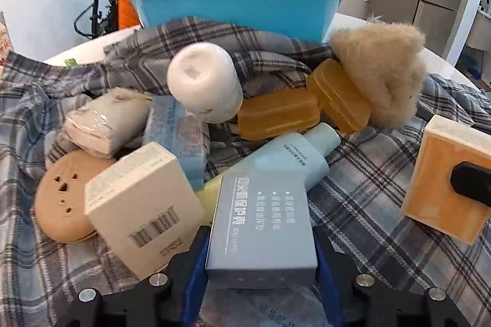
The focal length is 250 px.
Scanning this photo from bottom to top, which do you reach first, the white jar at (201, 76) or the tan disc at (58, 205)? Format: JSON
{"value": "the tan disc"}

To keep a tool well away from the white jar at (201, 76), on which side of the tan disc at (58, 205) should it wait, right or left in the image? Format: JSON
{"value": "left"}

